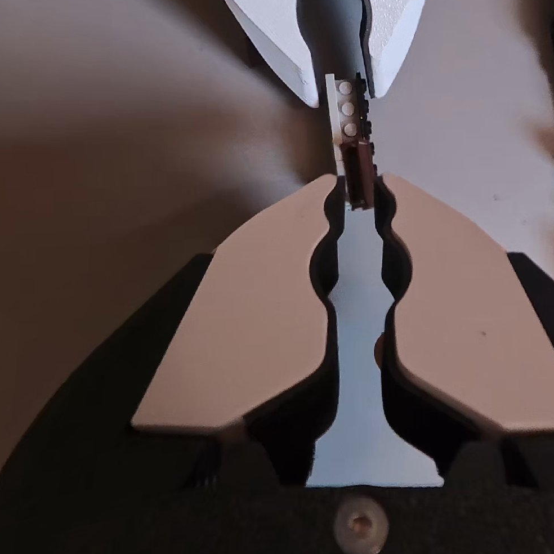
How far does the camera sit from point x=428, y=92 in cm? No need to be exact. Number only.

16

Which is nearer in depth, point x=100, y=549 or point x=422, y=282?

point x=100, y=549

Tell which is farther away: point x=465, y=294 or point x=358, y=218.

point x=358, y=218

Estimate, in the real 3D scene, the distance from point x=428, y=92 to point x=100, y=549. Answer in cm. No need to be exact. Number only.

17

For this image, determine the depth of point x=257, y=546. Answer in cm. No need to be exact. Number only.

5

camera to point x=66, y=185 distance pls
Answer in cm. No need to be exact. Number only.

18

